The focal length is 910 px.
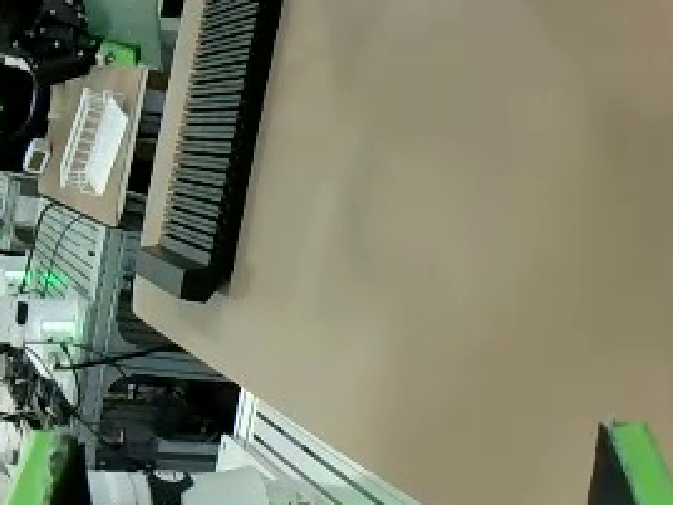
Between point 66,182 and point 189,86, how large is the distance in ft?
4.33

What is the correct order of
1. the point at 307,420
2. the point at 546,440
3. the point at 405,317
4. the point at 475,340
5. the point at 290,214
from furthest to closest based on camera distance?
the point at 290,214 → the point at 307,420 → the point at 405,317 → the point at 475,340 → the point at 546,440

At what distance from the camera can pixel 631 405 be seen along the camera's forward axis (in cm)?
41.3

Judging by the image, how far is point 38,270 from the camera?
263.8 centimetres

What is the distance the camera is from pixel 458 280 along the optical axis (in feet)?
1.82

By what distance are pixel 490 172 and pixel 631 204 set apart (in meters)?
0.12

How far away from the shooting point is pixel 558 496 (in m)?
0.45

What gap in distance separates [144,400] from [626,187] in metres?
2.35

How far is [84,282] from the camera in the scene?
213.8cm

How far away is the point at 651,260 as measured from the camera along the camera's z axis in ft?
1.36

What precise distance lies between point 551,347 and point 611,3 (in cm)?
18.8

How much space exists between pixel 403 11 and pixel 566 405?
33.5 cm

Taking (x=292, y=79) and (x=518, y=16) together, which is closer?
(x=518, y=16)

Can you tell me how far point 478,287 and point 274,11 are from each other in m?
0.44

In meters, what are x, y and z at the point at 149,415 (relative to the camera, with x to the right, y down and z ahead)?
(-0.556, 0.493, 2.631)

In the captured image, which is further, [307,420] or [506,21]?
[307,420]

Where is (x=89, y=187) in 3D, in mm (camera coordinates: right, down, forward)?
(-598, -154, 2120)

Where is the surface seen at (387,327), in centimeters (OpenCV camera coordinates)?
(3.5, 5.2, 61.5)

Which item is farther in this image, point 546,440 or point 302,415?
point 302,415

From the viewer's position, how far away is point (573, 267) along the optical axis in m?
0.46

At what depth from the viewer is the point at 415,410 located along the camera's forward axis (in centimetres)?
57.4

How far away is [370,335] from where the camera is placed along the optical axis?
2.085ft

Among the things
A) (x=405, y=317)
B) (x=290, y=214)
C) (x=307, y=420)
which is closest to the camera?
(x=405, y=317)
